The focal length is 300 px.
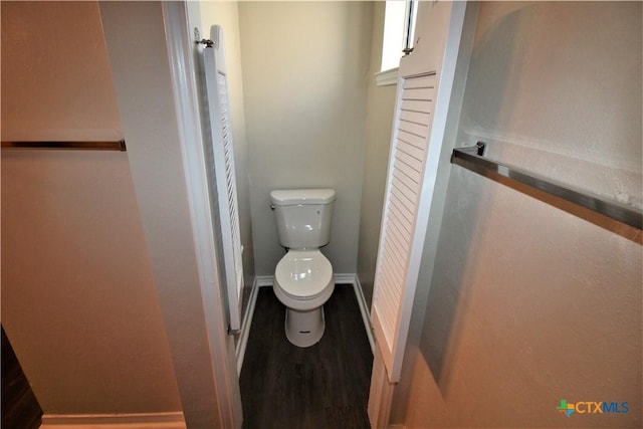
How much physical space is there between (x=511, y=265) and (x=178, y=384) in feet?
3.94

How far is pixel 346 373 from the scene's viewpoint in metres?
1.71

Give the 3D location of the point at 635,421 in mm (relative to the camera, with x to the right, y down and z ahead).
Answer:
(471, 310, 447)

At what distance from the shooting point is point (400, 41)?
1689 mm

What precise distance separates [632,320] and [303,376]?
5.15ft

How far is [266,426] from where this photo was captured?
4.73 feet

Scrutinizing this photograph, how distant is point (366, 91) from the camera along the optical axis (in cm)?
197

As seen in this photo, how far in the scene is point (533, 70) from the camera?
1.94 ft

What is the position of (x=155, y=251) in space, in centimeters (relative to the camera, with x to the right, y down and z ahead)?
(-50, 11, 90)

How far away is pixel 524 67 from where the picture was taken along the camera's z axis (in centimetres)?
61

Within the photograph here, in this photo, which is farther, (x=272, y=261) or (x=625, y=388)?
(x=272, y=261)

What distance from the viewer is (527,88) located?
604 millimetres

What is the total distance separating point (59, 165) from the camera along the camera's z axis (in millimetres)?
906

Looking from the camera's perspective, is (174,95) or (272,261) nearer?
(174,95)

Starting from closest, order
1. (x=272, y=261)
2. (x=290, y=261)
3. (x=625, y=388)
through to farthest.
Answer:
(x=625, y=388), (x=290, y=261), (x=272, y=261)

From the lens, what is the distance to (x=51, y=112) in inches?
33.5

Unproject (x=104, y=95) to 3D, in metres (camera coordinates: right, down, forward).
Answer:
(-0.61, -0.33, 0.83)

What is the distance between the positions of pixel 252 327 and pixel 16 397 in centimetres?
122

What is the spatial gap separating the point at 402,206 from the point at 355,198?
51.4 inches

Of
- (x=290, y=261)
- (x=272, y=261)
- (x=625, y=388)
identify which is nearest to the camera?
(x=625, y=388)

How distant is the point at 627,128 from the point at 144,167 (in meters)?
1.00

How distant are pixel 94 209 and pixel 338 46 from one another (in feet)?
5.25

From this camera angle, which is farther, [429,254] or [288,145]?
[288,145]
